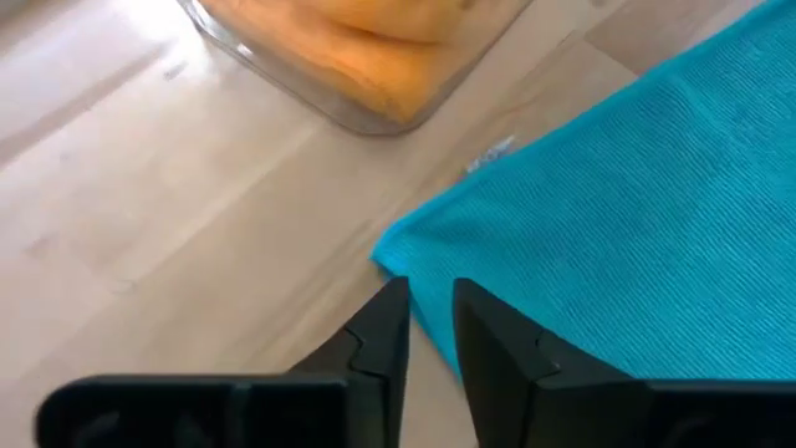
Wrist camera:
If the gripper were to line up with the towel near x=620, y=228, would it shift left or right? Answer in a sentence.
Answer:
Compared with the jaws, the towel near x=620, y=228 is off to the right.
Looking down the gripper's axis, how far ahead of the tips is the towel near x=620, y=228 (mm)? Answer in a sentence.
Answer:
Along the tool axis, the towel near x=620, y=228 sits beyond the tool tip by 57 mm.
